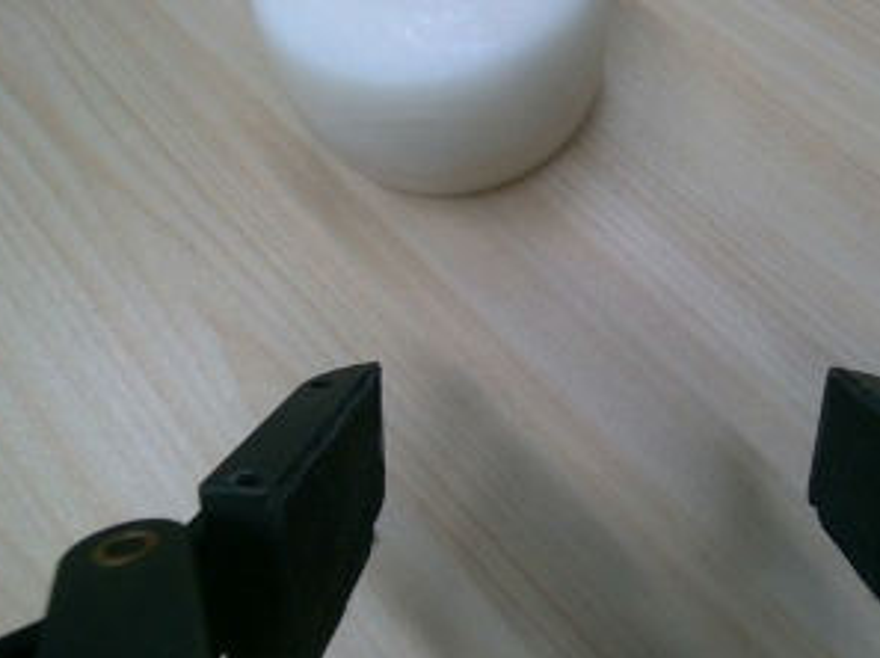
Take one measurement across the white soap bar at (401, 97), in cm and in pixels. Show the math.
Actual size ≈ 5.5 cm
Edges: (291, 97), (594, 97)
Apparent size = 594 - 291 = 303 px
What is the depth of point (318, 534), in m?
0.07
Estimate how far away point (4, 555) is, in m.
0.12
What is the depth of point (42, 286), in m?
0.14
